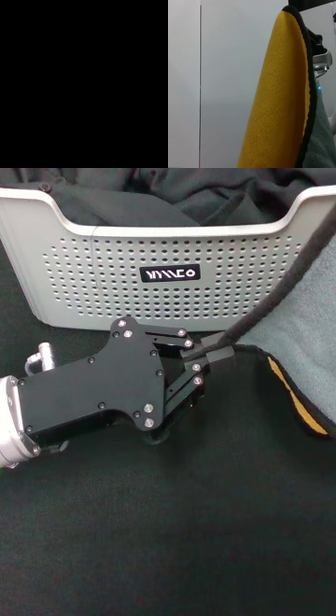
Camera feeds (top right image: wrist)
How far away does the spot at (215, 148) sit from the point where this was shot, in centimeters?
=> ~84.3 centimeters.
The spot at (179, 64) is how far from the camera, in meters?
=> ~0.761 meters.
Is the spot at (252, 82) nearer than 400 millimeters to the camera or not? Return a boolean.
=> False
